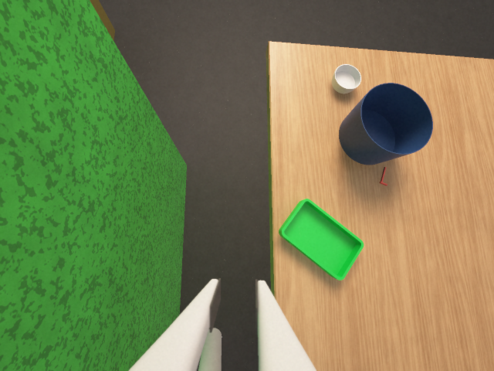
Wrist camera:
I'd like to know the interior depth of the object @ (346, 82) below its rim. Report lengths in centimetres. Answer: 1.5 centimeters
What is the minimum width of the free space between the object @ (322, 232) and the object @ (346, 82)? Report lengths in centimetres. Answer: 21.7 centimeters
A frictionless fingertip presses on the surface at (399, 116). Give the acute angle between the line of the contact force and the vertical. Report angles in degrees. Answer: 85°
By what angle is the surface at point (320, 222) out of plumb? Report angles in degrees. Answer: 89°
